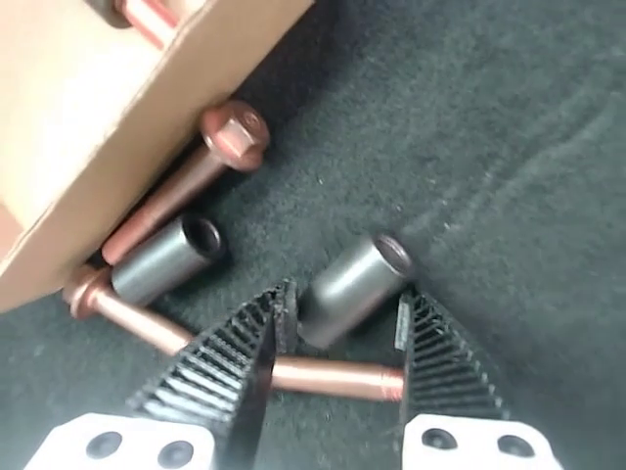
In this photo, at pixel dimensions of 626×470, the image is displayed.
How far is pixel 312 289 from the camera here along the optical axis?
0.121 meters

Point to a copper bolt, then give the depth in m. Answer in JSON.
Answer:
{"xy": [333, 377], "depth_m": 0.130}

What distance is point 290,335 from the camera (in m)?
0.119

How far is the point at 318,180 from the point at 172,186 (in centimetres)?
4.1

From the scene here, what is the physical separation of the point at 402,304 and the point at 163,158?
0.248 ft

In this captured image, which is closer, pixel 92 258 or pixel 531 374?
pixel 531 374

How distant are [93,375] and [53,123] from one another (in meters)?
0.099

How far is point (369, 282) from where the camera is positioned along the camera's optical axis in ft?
0.370

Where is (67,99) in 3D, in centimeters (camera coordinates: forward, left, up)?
(14.1, 7.6, 4.1)

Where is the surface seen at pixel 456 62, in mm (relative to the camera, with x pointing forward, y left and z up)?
(104, -34, 39)

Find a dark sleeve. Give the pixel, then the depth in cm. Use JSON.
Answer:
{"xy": [353, 283], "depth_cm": 11.4}

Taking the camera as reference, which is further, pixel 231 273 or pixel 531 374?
pixel 231 273

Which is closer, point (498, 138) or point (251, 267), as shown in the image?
point (498, 138)

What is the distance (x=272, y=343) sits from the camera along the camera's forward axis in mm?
115

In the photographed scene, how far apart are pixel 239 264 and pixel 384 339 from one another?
0.050m

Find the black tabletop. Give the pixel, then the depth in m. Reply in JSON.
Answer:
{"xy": [509, 146], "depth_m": 0.104}

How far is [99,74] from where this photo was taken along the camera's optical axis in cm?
13.4

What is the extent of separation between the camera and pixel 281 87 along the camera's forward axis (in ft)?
0.396

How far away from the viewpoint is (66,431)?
0.075m

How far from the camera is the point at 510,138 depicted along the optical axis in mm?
104
